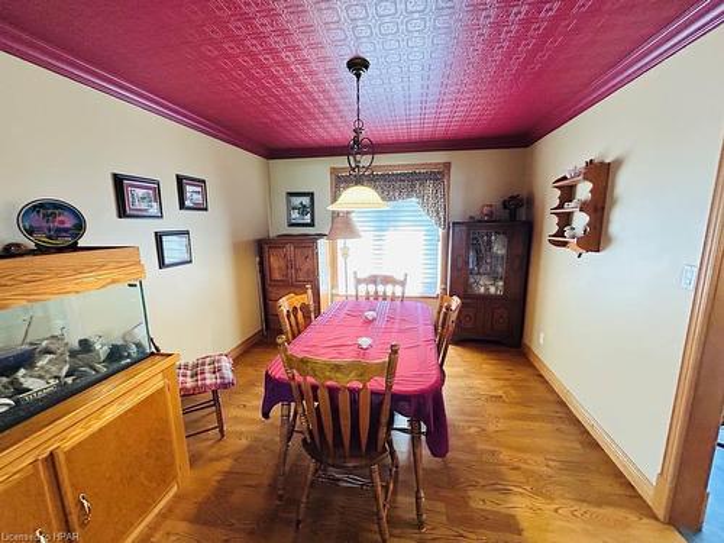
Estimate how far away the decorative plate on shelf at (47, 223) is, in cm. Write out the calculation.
Edges: (16, 222), (86, 222)
True size: about 34.3 cm
Size in the image = 86 - 16 = 70 px
Focal length: about 310 px
Depth = focal length * true size / size in the image = 310 * 34.3 / 70 = 151.9 cm
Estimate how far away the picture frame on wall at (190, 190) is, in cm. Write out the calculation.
Edges: (192, 176), (192, 211)
True size: about 30.9 cm
Size in the image = 211 - 176 = 35 px
Depth = focal length * true size / size in the image = 310 * 30.9 / 35 = 273.7 cm
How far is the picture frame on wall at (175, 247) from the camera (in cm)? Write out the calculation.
Edges: (173, 229), (173, 267)
True size: about 30.7 cm
Size in the image = 267 - 229 = 38 px
Depth = focal length * true size / size in the image = 310 * 30.7 / 38 = 250.4 cm
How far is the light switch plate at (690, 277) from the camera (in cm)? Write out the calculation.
Edges: (691, 264), (686, 289)
True size: about 11.6 cm
Size in the image = sqrt((691 - 686)^2 + (289 - 264)^2) = 25 px
Depth = focal length * true size / size in the image = 310 * 11.6 / 25 = 143.8 cm
